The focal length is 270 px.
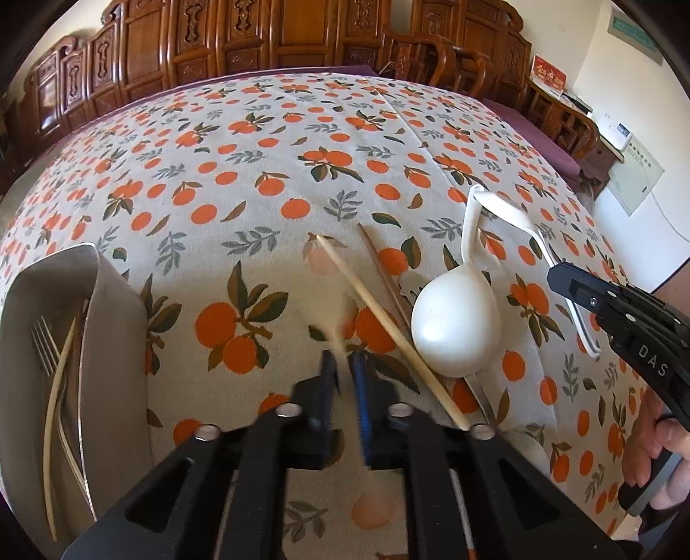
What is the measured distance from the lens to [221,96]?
1.008ft

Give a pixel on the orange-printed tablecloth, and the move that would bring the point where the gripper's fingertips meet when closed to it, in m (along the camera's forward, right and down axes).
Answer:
(268, 142), offset (0.098, -0.077, -0.186)

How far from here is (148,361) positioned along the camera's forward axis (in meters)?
0.117

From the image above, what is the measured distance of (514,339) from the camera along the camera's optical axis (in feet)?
0.491

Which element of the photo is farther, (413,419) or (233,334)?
(233,334)

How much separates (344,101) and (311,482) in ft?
1.364

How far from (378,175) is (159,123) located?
34.1cm

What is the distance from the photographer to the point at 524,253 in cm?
19.3

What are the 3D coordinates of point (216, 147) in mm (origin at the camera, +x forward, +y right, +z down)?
(221, -132, -151)

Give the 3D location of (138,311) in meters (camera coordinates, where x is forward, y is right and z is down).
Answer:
(0.116, -0.117, 0.010)

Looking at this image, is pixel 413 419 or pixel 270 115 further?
pixel 270 115

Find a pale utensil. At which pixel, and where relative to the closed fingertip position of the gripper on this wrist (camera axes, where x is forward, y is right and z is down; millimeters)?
(334, 332), offset (10, -5, -14)

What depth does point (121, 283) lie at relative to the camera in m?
0.103

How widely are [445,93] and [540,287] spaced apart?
49.9 cm

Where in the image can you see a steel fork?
[43, 340]

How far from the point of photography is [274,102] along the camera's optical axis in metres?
0.289

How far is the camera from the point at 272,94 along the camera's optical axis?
0.310 m

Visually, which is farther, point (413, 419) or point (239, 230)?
point (239, 230)

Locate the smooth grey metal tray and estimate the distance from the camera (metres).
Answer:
[117,310], 0.094 metres

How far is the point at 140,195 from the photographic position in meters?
0.180
